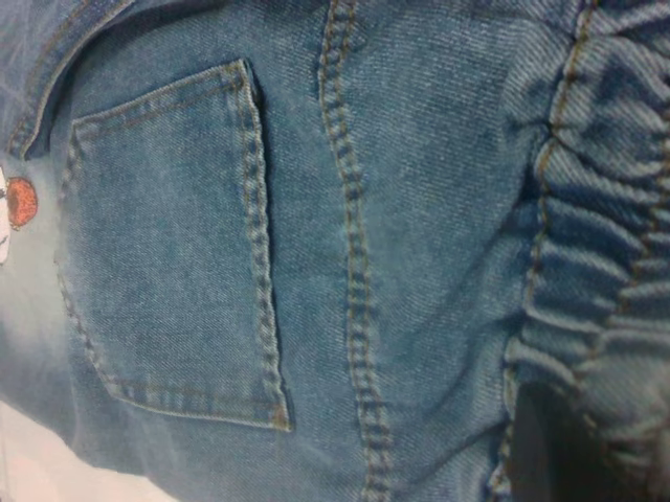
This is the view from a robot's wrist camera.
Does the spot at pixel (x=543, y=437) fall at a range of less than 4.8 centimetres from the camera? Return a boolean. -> False
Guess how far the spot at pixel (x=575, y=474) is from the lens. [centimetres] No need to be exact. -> 9 centimetres.
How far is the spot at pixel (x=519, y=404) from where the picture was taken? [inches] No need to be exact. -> 5 inches.
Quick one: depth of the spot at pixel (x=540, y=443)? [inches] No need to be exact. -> 4 inches.
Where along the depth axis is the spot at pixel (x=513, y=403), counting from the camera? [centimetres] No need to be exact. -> 12 centimetres.
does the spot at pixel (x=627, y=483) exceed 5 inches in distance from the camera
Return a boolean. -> False
